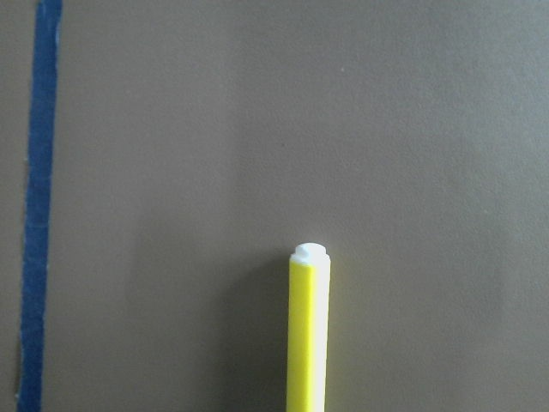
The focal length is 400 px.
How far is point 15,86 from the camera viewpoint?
155 millimetres

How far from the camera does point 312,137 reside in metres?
0.160

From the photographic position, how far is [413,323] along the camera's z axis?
0.551ft

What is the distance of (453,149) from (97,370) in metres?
0.174

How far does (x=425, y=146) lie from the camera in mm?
162

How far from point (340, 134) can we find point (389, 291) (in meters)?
0.069

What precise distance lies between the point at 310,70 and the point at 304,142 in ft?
0.094

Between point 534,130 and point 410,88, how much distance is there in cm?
5.5

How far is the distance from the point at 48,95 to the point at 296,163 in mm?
101

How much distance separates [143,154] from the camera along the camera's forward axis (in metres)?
0.159

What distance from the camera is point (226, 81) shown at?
15.8 centimetres

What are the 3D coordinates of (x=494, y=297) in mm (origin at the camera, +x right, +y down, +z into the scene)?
(93, 39, 168)

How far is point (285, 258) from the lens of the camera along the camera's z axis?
16.4cm

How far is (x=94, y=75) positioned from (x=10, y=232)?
0.235 feet

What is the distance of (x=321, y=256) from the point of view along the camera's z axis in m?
0.155

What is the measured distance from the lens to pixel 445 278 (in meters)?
0.167

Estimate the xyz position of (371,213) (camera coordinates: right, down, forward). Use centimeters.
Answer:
(4.0, 0.4, 16.4)

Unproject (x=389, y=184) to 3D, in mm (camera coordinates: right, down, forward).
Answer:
(47, -8, 163)
